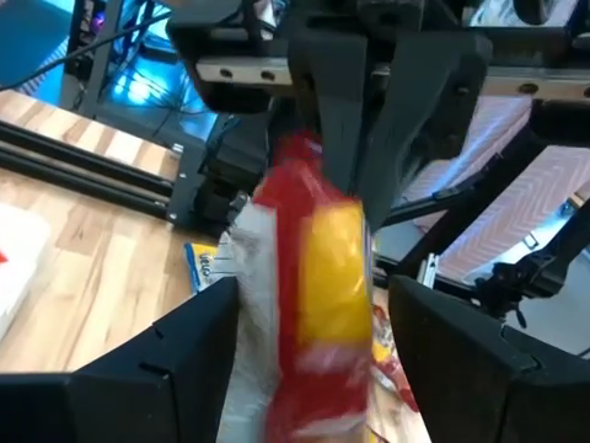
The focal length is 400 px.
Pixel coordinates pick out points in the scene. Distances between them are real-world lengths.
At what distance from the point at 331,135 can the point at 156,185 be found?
1.651ft

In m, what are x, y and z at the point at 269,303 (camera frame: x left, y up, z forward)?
(0.007, -0.021, 0.104)

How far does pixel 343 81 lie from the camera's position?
0.149m

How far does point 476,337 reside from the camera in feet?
0.231

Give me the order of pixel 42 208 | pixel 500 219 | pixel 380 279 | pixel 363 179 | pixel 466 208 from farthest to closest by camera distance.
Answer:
pixel 500 219, pixel 380 279, pixel 466 208, pixel 42 208, pixel 363 179

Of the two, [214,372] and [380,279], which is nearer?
[214,372]

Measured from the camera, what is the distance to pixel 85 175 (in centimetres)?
54.5

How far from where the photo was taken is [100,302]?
434mm

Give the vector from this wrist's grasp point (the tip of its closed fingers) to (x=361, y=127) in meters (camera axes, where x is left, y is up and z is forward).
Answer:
(-0.019, 0.054, 0.037)

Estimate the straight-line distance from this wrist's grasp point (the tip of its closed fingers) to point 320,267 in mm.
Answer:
14

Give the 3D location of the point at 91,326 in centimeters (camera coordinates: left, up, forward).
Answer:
(21.6, -11.2, 40.9)

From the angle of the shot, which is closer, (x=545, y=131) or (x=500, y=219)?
(x=545, y=131)

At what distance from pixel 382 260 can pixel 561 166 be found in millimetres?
1967

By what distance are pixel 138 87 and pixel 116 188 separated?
191.2cm

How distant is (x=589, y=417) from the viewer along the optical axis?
0.154 ft

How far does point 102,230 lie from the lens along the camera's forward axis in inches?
20.09

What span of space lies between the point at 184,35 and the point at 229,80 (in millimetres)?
28

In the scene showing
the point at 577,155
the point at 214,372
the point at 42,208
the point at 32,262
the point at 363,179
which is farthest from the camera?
the point at 577,155

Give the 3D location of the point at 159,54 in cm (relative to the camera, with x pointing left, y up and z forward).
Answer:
(86.5, 105.8, 248.8)

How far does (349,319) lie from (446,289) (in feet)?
2.576

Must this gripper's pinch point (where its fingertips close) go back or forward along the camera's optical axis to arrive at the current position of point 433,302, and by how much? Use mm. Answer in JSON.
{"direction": "back", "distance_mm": 22}

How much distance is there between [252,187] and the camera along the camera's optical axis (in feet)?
1.811

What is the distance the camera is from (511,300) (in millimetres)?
793

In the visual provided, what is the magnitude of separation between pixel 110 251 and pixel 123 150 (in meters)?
0.215

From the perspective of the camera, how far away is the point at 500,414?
0.062 metres

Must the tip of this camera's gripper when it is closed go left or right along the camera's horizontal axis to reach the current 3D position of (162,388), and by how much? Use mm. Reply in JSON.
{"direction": "left", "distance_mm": 23}

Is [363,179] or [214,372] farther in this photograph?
[363,179]
